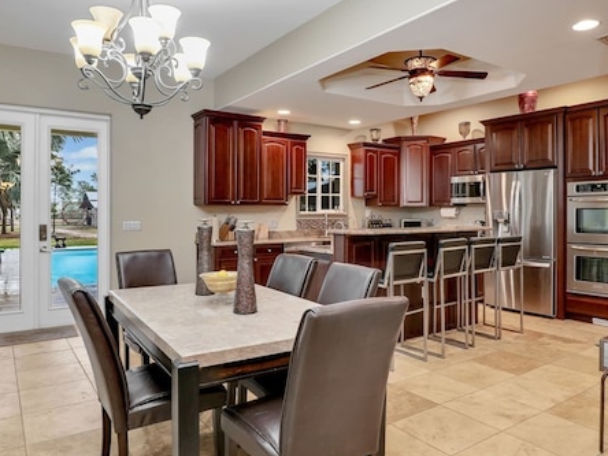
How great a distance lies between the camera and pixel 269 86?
14.9 ft

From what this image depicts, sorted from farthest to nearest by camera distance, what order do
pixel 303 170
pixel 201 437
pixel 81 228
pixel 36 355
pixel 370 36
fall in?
pixel 303 170, pixel 81 228, pixel 36 355, pixel 370 36, pixel 201 437

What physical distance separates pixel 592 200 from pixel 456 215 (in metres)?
2.23

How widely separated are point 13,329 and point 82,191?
1575mm

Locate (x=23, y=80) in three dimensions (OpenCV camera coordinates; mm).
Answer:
(-2856, -1515, 4598)

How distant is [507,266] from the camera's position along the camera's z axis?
183 inches

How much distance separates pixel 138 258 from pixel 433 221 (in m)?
5.21

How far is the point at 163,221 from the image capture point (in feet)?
17.8

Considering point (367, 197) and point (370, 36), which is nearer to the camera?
point (370, 36)

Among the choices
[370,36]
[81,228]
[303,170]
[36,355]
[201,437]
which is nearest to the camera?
[201,437]

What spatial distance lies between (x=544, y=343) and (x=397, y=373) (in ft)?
5.70

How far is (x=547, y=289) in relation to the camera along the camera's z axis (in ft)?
17.4

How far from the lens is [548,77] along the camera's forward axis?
13.5 ft

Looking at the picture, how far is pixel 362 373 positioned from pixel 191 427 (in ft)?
2.05

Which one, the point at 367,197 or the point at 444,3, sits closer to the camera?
the point at 444,3

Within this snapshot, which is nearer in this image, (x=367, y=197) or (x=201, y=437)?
(x=201, y=437)

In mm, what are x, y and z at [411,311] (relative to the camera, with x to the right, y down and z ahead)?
(990, 761, 4212)

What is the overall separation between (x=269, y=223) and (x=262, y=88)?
7.12 feet

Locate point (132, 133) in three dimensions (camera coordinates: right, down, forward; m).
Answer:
(-1.97, -1.09, 5.18)

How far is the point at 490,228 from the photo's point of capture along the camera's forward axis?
220 inches

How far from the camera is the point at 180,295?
277 centimetres

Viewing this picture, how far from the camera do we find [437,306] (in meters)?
4.67

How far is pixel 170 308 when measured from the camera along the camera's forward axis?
239 cm
